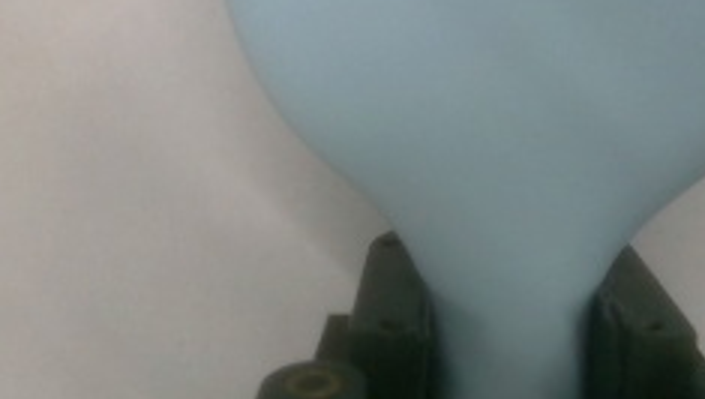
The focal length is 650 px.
Query: distance from camera to point (40, 238)? Answer in a sentence.
Result: It's 15 cm away.
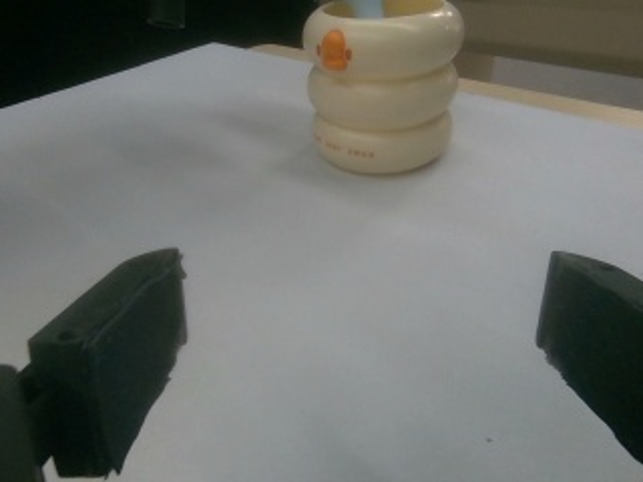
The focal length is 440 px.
Query: distance from camera to the cup located at (384, 85)? Answer in a sentence.
Result: It's 26 cm away.
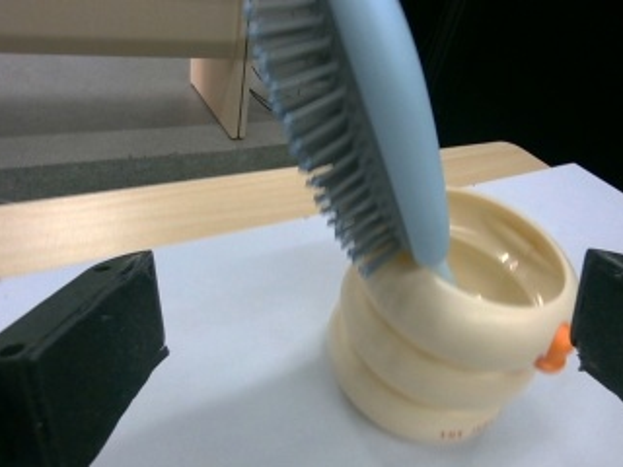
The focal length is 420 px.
Query: distance from camera to the cup located at (450, 337)? Answer in a sentence.
Result: It's 16 cm away.
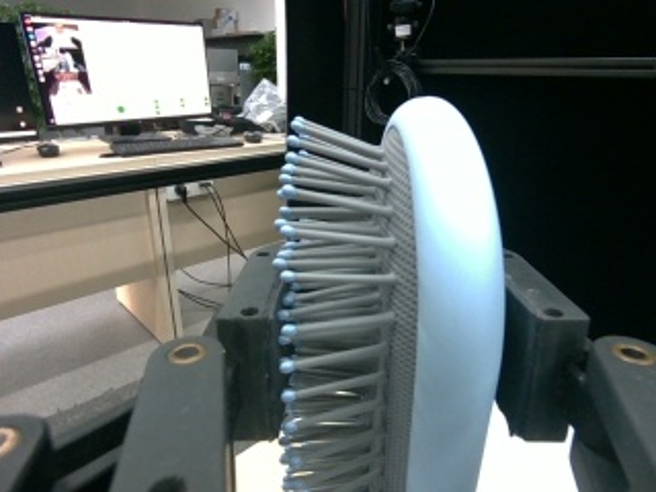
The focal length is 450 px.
Query: distance from camera to point (591, 212)? Answer in a sentence.
Result: It's 99 cm away.
